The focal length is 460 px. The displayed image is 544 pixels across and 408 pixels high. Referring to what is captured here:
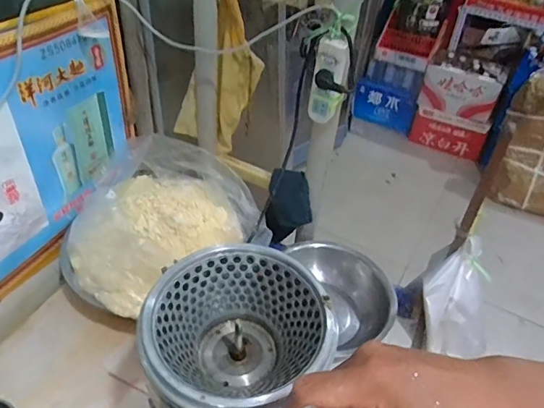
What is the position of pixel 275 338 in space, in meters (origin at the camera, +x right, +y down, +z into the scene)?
(0.005, 0.187, 0.636)

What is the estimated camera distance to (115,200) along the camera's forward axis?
0.957 meters

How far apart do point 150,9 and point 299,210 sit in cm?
57.0

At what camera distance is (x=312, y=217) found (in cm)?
115.5

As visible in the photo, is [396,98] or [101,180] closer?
[101,180]

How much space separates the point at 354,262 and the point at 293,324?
0.489 m

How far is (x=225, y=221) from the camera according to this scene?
1052mm

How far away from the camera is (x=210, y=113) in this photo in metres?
1.155

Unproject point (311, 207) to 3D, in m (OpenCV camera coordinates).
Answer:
(0.097, 0.008, 1.135)

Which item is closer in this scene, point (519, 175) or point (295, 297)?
point (295, 297)

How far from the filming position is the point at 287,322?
625 millimetres

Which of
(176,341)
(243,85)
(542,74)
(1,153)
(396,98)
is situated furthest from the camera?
(396,98)

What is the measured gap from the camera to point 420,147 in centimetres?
265.2

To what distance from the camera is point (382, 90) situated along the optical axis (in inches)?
101.15

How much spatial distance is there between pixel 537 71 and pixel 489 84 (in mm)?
221

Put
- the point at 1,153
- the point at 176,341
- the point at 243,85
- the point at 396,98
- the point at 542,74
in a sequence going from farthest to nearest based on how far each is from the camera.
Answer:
the point at 396,98 > the point at 542,74 > the point at 243,85 > the point at 1,153 > the point at 176,341

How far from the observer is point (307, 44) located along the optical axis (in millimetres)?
899

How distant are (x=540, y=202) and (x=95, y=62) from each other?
2086mm

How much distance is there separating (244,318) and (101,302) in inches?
15.38

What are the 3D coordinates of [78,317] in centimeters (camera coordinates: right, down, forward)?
(-43.8, 25.8, 103.8)

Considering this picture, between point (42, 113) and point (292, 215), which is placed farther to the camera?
point (292, 215)

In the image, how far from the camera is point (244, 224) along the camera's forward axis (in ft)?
3.513

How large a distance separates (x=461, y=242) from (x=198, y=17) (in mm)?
740
